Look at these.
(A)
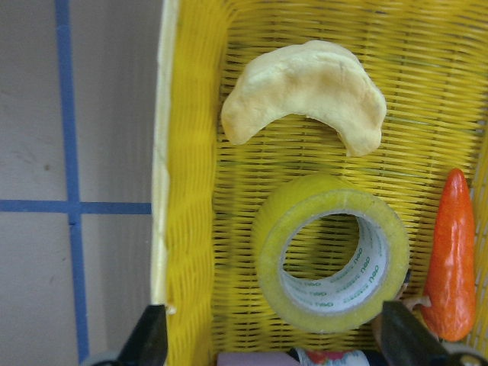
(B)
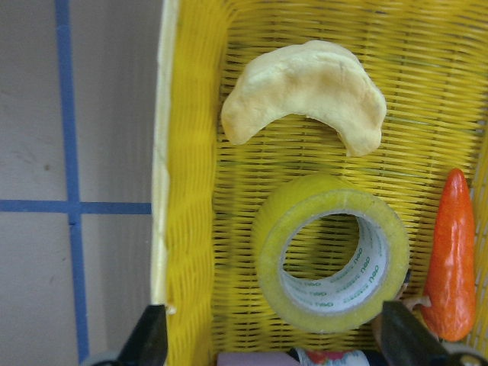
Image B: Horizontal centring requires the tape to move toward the left.
